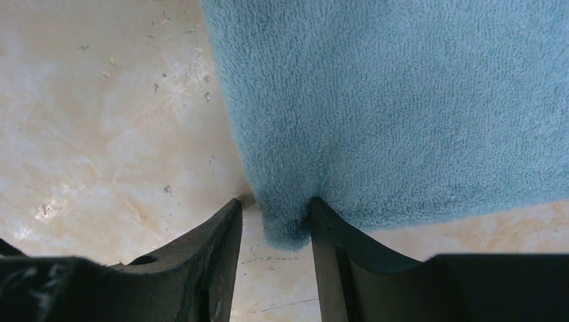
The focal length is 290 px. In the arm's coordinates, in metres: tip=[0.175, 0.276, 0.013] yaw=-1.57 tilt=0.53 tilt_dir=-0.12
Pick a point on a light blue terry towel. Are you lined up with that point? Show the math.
Light blue terry towel: pixel (396, 97)
Where the gripper would land: (277, 202)
Error right in the image ≈ 0.052 m
Error up in the image ≈ 0.054 m
Image right, in the arm's axes = (cos(yaw), sin(yaw)) = (cos(-1.57), sin(-1.57)) = (0.001, -1.000)
Image up, in the arm's axes = (-sin(yaw), cos(yaw)) = (1.000, 0.001)
Move = error right × image right + error up × image up = 0.052 × (0.001, -1.000) + 0.054 × (1.000, 0.001) = (0.054, -0.052) m
New position = tip + move = (0.175, 0.276) + (0.054, -0.052) = (0.229, 0.224) m
Length of the move = √(0.054² + (-0.052)²) = 0.075 m
Lined up (within 0.02 m)? 0.075 ≥ 0.02, so no
